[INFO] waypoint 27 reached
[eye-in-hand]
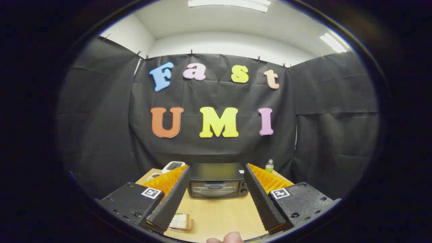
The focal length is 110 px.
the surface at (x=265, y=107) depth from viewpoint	103.9 cm
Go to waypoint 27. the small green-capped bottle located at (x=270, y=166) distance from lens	67.7 cm
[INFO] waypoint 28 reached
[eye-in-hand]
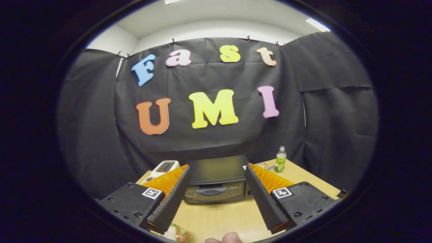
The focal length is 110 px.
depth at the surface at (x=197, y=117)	80.7 cm
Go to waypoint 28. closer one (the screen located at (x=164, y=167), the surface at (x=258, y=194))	the surface at (x=258, y=194)
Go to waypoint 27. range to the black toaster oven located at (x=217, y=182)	48.1 cm
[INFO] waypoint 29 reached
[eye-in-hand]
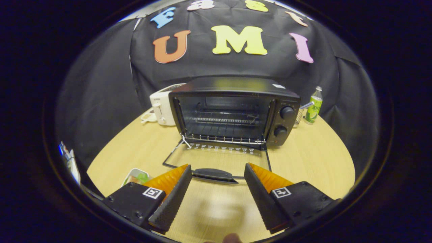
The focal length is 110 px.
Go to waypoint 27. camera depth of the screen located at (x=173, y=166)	67.0 cm
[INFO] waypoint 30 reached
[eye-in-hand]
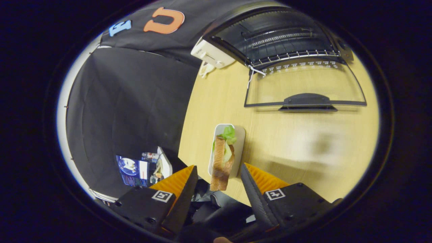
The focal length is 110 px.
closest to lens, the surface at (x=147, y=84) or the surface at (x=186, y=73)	the surface at (x=147, y=84)
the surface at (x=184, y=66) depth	83.1 cm
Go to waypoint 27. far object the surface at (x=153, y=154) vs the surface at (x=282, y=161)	the surface at (x=282, y=161)
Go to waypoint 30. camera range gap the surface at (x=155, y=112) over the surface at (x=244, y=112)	55.7 cm
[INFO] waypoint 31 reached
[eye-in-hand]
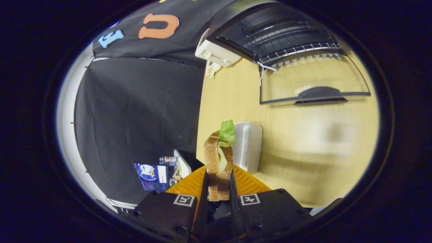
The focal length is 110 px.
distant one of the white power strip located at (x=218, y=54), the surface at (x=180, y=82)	the surface at (x=180, y=82)
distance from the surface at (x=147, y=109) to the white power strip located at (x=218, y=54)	83.7 cm
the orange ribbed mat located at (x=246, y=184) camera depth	8.6 cm
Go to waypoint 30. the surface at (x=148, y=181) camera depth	76.2 cm
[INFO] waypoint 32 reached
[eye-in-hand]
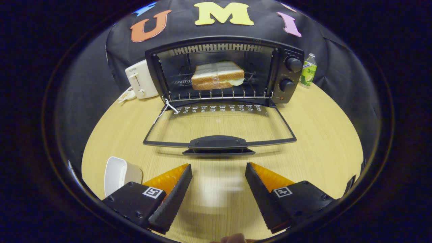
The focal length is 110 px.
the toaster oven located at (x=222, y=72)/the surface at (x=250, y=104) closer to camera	the toaster oven located at (x=222, y=72)
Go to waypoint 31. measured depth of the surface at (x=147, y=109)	81.0 cm
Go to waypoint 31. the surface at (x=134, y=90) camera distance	70.4 cm
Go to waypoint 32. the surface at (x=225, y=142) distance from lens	15.9 cm
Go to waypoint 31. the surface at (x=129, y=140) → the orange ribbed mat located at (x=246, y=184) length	112.6 cm
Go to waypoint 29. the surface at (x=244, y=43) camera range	49.0 cm
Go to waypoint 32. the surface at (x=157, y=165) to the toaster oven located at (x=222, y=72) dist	23.9 cm
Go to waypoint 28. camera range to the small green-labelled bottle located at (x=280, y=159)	54.4 cm
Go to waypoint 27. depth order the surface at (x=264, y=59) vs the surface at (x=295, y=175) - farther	the surface at (x=264, y=59)
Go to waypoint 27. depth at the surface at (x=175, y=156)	88.6 cm
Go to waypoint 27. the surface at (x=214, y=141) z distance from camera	95.5 cm
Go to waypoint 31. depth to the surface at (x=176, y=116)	95.7 cm
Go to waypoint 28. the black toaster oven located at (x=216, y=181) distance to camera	36.2 cm
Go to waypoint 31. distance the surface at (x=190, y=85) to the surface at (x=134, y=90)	53.5 cm
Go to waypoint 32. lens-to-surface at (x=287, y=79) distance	18.6 cm
